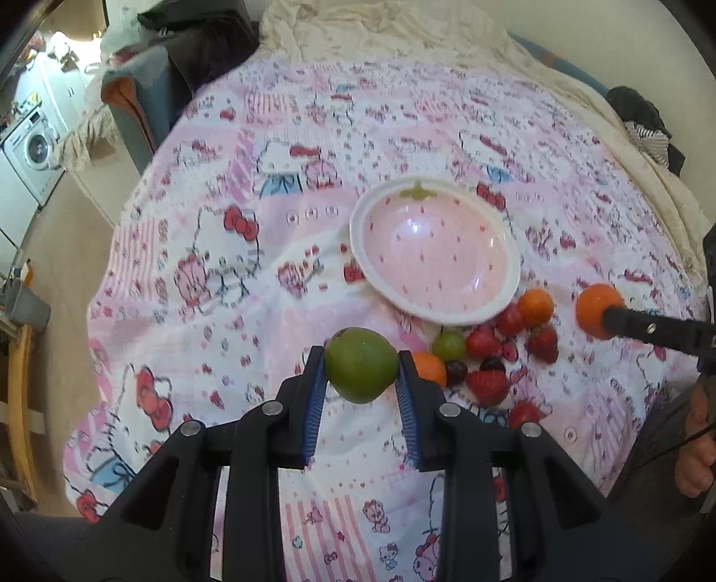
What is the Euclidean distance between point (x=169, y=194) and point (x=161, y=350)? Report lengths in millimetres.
approx. 194 millimetres
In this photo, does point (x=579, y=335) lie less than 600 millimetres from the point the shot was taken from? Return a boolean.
true
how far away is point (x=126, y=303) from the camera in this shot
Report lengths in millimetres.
approx. 210 millimetres
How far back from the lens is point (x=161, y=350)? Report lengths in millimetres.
approx. 194 millimetres
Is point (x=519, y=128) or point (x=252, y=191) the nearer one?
point (x=252, y=191)
